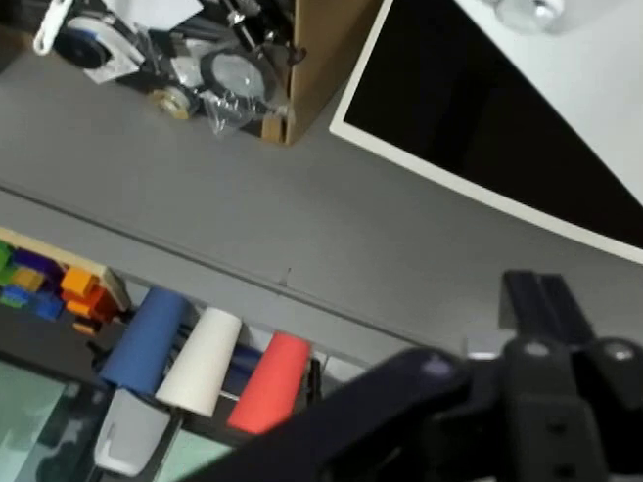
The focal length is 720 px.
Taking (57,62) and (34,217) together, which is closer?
(34,217)

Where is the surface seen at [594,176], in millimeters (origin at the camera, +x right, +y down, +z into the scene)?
(401, -95, 1015)

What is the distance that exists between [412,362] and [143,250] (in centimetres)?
102.0

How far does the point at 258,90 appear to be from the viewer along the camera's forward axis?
3.431 feet

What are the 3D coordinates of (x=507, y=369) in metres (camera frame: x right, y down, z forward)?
(0.032, 0.022, 0.121)

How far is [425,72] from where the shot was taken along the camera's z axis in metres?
1.04

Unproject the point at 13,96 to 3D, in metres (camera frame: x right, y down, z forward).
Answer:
(-0.467, -0.223, 1.168)

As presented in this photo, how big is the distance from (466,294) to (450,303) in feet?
0.10

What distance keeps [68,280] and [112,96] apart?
30.0cm

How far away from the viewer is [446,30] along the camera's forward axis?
107.0cm

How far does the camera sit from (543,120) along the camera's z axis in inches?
41.01

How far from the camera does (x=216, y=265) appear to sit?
3.611ft

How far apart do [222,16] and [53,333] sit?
791 mm

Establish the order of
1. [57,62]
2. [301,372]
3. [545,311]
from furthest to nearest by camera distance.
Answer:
1. [57,62]
2. [301,372]
3. [545,311]

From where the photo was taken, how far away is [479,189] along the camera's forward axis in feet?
3.27

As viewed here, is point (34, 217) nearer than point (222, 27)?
No

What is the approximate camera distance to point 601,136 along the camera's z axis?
1.630 ft

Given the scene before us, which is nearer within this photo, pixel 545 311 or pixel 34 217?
pixel 545 311

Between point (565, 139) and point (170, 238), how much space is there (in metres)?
0.61

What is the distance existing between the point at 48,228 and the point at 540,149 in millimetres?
730

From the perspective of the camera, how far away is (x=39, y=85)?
1.18 meters

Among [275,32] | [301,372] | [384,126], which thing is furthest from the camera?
[301,372]

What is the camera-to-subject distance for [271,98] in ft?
3.44
